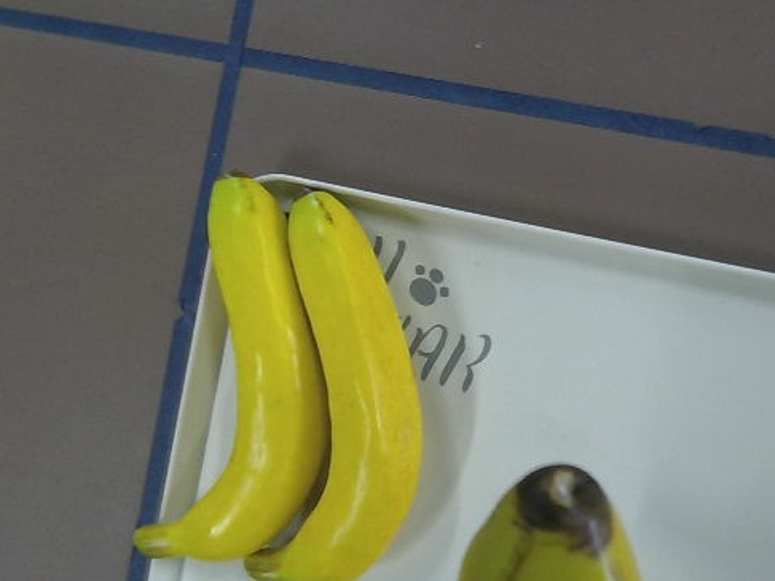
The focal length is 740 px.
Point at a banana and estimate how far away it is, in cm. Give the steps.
Location: (263, 484)
Edges: (216, 559), (287, 245)
Apparent size = sqrt((287 - 216)**2 + (559 - 245)**2) = 322 px
Physical size ~ 15.1 cm
Distance = focal length * physical size / apparent size = 740 * 15.1 / 322 = 34.7 cm
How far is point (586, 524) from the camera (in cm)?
14.8
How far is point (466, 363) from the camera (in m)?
0.355
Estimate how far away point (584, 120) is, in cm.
34.5
